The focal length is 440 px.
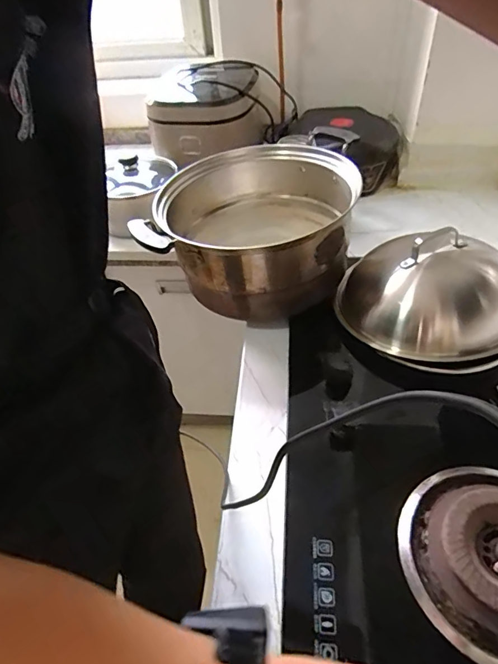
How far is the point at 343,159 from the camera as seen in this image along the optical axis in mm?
762

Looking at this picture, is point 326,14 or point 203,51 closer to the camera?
point 326,14

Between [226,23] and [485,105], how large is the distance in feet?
2.26

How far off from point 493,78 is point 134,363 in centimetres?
115.0

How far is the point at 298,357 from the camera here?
2.344 ft

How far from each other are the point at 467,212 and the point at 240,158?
0.57 m

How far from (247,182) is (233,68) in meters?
0.48

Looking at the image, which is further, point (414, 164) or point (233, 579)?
point (414, 164)

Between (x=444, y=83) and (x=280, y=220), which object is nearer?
(x=280, y=220)

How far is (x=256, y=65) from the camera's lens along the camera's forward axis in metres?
1.15

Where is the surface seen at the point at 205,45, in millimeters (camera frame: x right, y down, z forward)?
(-127, -840, 1302)

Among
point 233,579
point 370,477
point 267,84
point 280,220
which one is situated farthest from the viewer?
point 267,84

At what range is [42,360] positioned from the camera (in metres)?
0.36

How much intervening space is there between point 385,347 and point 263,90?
84.1 cm

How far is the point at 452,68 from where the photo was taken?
3.603ft

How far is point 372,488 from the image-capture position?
1.04m

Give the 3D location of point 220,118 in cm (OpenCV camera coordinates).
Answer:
(-6.5, -49.2, 102.6)

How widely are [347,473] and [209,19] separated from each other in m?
1.29

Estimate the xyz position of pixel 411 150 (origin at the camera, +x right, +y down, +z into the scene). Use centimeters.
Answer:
(40.1, -44.7, 109.3)

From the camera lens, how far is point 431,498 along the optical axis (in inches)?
20.83

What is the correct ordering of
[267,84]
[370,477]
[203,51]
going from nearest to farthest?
[370,477] → [267,84] → [203,51]

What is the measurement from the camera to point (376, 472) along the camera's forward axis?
1.06 meters

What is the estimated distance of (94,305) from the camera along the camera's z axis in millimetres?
412
